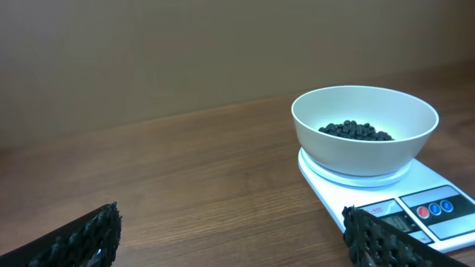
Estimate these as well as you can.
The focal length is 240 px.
> Is the bowl at (395, 111) still farther away than 200 millimeters along the line the tool tip is pointing?
A. Yes
B. No
A
> How close are the fingertips to the scale at (410, 196), distance-wise?
A. 274 millimeters
B. 131 millimeters
A
> Is the bowl at (395, 111) on the left or right of the gripper as seen in the photo?
A. left
B. right
B
